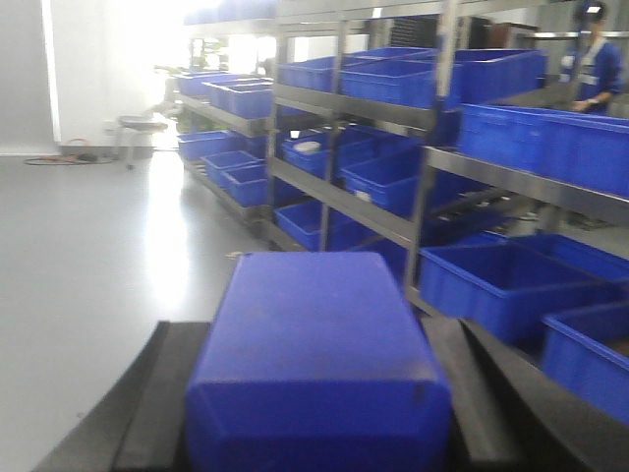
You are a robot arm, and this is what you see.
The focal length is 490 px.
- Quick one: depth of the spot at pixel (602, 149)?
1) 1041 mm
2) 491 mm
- 1)
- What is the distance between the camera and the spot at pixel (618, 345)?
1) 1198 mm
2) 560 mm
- 1)
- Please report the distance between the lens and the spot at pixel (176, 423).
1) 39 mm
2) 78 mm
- 2)
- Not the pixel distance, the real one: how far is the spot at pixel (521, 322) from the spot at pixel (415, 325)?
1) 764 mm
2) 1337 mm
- 2)
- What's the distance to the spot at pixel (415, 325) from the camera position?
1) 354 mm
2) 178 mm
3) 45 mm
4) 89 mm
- 4)
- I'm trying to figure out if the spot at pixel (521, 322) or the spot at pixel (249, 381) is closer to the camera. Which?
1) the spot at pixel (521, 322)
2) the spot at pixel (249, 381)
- 2)
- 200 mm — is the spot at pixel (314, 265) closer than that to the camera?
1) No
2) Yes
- 2)
